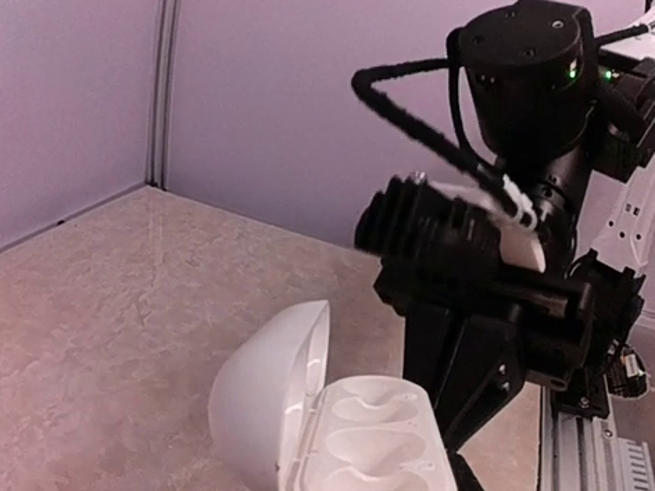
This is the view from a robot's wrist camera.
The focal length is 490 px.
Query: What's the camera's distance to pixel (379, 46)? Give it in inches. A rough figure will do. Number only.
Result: 28
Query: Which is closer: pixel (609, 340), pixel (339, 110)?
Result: pixel (609, 340)
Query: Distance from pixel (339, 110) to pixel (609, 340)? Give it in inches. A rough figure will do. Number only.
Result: 21
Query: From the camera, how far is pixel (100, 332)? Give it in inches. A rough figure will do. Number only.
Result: 19
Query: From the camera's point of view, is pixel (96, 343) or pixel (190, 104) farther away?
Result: pixel (190, 104)
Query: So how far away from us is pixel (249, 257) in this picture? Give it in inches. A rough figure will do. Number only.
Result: 27
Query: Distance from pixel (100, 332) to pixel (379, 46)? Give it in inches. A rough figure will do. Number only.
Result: 22
